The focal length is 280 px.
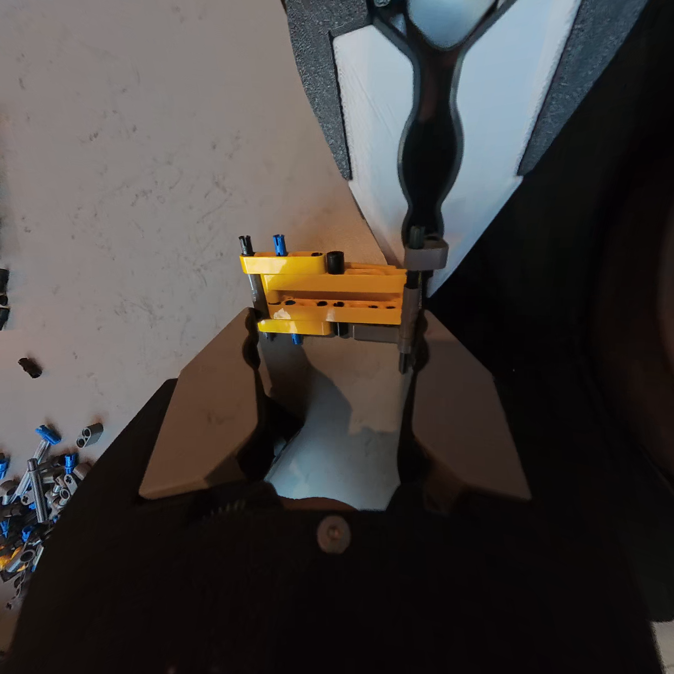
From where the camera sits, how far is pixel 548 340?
22.3 cm

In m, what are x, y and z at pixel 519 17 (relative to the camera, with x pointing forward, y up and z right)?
(0.073, 0.082, 0.047)

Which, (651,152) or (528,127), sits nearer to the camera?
(528,127)

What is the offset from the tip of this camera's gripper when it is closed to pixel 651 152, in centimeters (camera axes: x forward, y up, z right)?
(3.0, 10.4, 20.3)

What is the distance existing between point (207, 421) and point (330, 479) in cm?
9.9

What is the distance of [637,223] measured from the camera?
0.589ft

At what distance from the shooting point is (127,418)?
179 mm

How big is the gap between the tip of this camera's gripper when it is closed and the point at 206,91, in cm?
14.4

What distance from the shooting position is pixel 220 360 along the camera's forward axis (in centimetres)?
9.6

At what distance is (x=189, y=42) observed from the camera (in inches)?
6.31

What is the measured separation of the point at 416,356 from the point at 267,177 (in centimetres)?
12.5

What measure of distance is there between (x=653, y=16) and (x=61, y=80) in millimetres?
371

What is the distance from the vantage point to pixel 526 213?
0.677 ft

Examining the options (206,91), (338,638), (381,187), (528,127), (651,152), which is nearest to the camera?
(338,638)

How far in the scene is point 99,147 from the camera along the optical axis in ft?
0.577

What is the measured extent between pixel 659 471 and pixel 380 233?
0.850 feet

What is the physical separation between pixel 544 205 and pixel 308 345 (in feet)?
0.650

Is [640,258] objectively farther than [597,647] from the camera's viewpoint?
Yes

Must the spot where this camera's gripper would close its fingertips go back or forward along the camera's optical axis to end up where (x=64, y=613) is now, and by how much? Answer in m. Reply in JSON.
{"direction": "back", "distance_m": 0.108}

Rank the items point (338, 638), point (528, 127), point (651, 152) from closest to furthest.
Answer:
point (338, 638), point (528, 127), point (651, 152)

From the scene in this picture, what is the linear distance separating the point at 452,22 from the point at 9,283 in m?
0.293

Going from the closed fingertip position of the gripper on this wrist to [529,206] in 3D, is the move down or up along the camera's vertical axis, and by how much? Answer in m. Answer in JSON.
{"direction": "up", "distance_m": 0.080}

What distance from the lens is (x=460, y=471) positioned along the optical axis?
64mm

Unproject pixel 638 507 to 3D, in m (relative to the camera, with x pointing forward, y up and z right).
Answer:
(0.206, -0.124, 0.220)

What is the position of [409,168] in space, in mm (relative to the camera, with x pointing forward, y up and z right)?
(137, 81, 35)

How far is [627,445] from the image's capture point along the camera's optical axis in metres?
0.205
